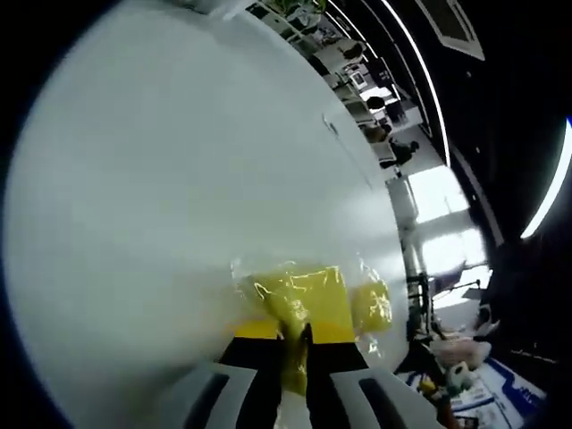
What's the depth to the spot at (435, 264) in m?
Answer: Approx. 3.424m.
What's the depth to the spot at (427, 254) in m?
Answer: Approx. 3.627m.
What's the depth to the spot at (428, 170) in m?
Answer: Approx. 4.097m.
What's the depth to the spot at (374, 349) in m?
Answer: Approx. 0.288m.
What's the depth to the spot at (267, 79) in m?
Answer: Approx. 0.238m.
What's the depth to the spot at (197, 316) in m?
Answer: Approx. 0.091m.
I'd like the distance from the camera to the spot at (302, 360). [m]
Answer: Approx. 0.094m.
